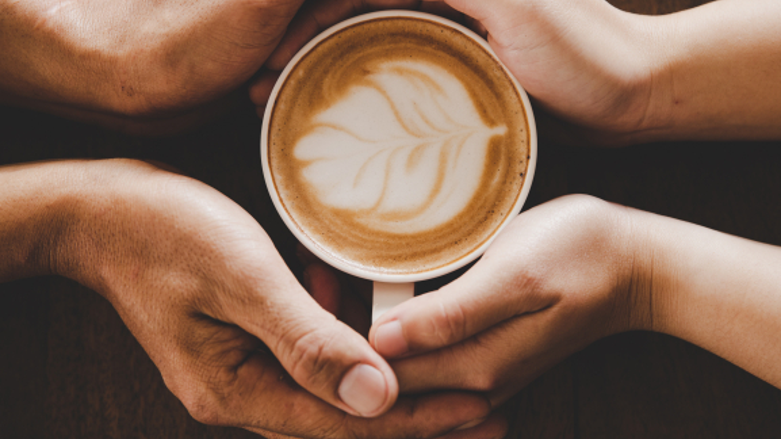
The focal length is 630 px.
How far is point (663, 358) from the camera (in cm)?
26.0
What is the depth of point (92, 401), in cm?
26.0
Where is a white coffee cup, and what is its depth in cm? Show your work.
Pixel: (393, 282)
Endpoints: (376, 320), (401, 11)
Size in the image = √((401 - 376)² + (320 - 11)²) = 310 px
Real size ≈ 10.5 cm
Depth = focal length · real size / size in the image = 630 · 10.5 / 310 = 21.3 cm
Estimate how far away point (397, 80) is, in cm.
23.5
